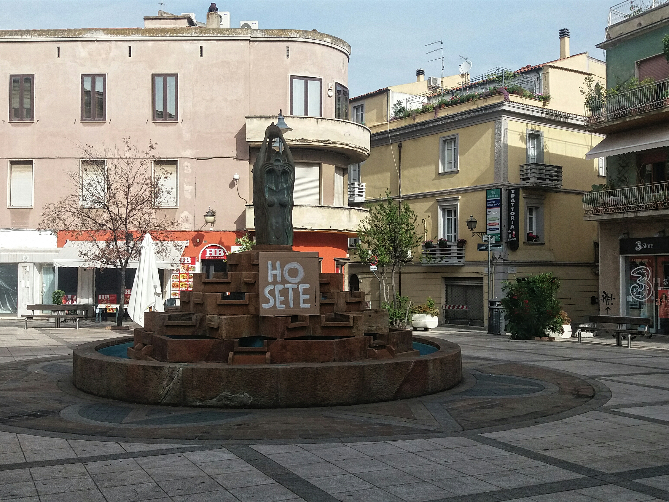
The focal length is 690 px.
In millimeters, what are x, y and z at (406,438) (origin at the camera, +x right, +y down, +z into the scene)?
(777, 2028, 7524)

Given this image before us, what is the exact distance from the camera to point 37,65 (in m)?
29.8

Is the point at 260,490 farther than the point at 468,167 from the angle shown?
No

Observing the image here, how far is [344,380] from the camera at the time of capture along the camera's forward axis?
9.24 m

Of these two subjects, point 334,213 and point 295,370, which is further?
point 334,213

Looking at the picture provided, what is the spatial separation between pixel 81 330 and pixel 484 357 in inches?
550

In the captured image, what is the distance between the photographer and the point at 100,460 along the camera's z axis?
6455 millimetres

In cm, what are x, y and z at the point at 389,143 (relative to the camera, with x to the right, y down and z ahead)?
(282, -557, 3589)

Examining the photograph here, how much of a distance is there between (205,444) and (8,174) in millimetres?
26385

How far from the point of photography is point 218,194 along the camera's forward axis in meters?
30.1

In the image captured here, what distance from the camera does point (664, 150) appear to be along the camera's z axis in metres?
25.0

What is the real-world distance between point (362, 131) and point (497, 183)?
6179 millimetres

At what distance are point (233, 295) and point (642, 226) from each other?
60.7 feet

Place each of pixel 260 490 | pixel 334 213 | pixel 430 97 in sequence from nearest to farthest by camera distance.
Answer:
1. pixel 260 490
2. pixel 334 213
3. pixel 430 97

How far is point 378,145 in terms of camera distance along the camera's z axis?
120ft

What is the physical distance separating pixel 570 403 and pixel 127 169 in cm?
2376

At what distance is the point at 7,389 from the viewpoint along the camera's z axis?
10.3 meters

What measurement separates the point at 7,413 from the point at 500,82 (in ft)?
94.1

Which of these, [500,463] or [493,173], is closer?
[500,463]

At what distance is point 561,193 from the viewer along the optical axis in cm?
3179

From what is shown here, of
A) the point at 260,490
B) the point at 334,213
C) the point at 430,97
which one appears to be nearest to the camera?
the point at 260,490

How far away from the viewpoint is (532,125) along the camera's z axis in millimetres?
30907

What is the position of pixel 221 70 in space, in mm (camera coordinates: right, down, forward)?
(-4963, -7940, 30249)
